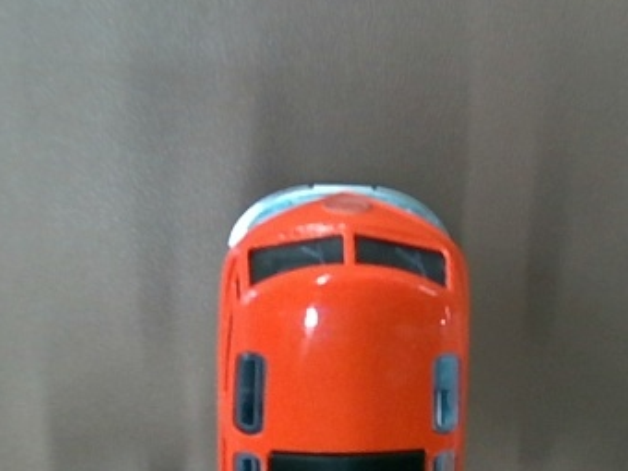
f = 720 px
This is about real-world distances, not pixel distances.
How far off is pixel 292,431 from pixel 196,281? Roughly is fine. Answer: 6 centimetres.
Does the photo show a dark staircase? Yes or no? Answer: No.
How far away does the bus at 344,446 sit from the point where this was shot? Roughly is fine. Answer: 12 centimetres.
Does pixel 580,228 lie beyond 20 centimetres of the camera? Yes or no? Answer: No.
